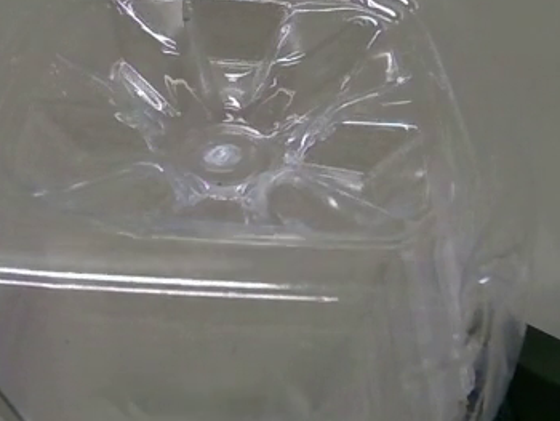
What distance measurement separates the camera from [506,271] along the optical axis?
54.1 cm

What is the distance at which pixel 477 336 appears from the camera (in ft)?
0.317

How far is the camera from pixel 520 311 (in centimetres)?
57.8

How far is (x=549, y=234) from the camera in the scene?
1.818 feet

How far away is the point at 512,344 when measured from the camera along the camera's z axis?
0.307ft

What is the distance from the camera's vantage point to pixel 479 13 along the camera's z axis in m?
0.385
